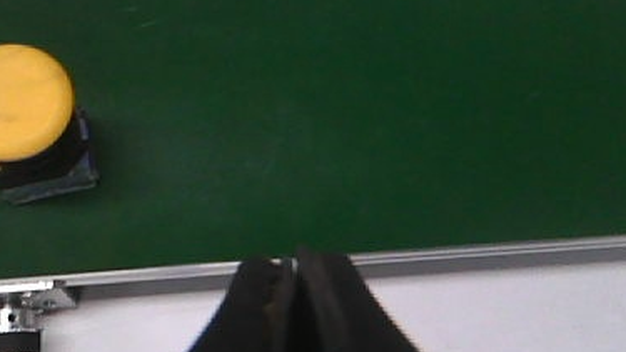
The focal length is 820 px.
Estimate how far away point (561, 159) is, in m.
0.342
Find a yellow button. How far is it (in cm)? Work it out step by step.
Pixel: (9, 97)
Endpoints: (9, 45), (9, 160)
Size in pixels = 160 - 45 = 115 px
Real size ≈ 3.9 cm
Distance = focal length × real size / size in pixels = 820 × 3.9 / 115 = 27.8 cm
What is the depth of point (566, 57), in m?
0.357
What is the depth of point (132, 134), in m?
0.327
